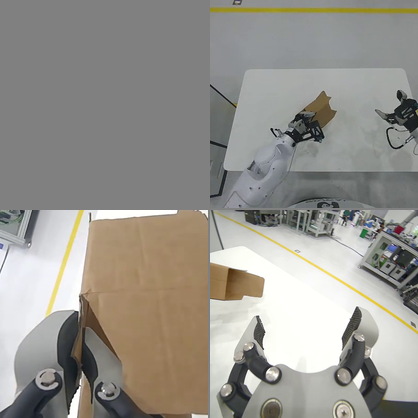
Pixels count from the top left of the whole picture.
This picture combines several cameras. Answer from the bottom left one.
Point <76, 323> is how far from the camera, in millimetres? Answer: 118
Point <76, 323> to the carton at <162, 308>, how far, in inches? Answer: 1.8
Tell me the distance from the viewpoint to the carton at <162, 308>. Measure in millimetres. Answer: 116
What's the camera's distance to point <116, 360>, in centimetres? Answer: 10.1
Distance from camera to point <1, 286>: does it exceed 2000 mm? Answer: Yep.
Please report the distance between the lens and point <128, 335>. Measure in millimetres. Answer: 106
